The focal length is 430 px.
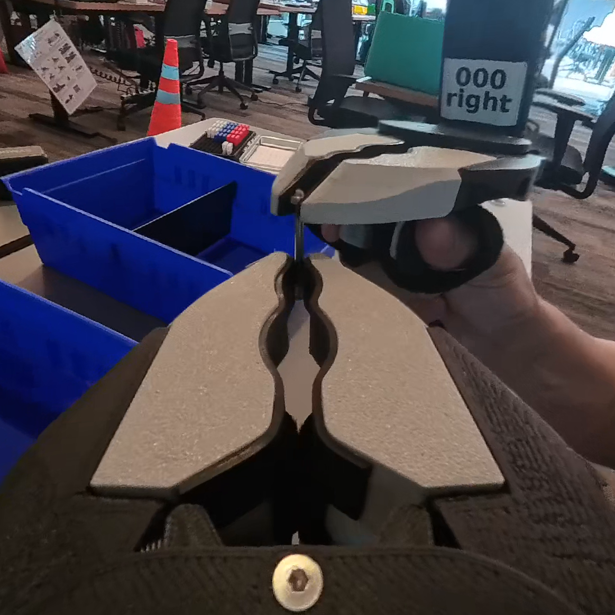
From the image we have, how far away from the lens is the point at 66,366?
30.1 cm

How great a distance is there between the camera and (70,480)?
6.5 centimetres

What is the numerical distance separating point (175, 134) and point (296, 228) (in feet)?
2.89

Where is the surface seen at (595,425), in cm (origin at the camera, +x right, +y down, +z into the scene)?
(20.9, 8.4, 31.7)

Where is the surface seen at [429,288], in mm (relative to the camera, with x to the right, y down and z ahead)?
(50, -9, 177)

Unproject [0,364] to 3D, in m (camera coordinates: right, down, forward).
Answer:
(-0.241, 0.042, 0.333)

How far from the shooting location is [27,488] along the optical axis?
0.06m

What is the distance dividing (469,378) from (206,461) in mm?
51

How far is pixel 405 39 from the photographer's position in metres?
1.81

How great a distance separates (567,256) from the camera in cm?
224.1

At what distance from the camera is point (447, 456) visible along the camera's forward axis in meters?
0.07

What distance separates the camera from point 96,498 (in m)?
0.06

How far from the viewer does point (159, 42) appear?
2.71m

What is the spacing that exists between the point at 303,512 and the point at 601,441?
0.23m

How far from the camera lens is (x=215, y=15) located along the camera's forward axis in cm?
321.5
